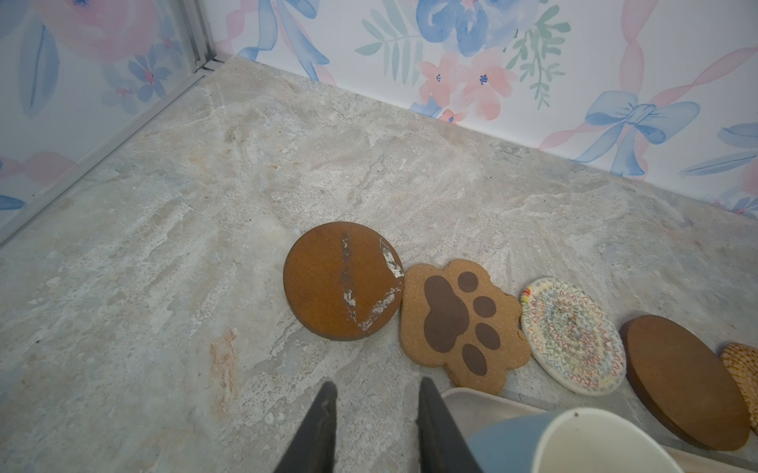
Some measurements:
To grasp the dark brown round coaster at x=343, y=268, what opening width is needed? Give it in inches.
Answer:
4.2 inches.
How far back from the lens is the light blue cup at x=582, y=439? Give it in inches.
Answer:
5.2 inches.
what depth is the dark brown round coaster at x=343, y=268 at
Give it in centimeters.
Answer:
24.3 centimeters.
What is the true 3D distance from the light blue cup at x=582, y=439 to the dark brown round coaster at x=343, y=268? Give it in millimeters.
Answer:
186 millimeters.
